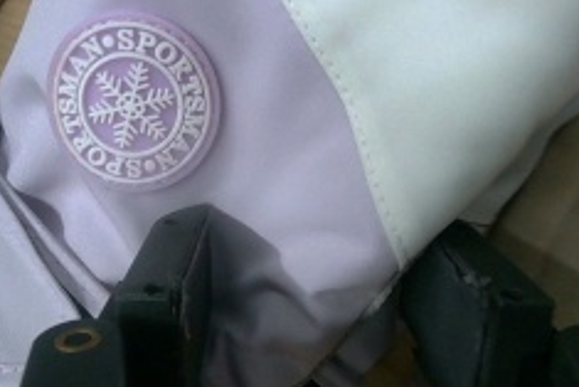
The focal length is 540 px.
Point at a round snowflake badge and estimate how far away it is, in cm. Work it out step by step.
Position in the image: (134, 104)
Opposite edges: (135, 16), (135, 183)
Size in the image = 183 − 16 = 167 px
Physical size ≈ 2.9 cm
Depth = focal length × physical size / size in the image = 540 × 2.9 / 167 = 9.4 cm
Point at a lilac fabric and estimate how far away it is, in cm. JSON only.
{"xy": [277, 277], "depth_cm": 8.9}
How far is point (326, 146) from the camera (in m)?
0.09
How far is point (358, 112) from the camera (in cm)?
8.3
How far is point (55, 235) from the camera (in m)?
0.12
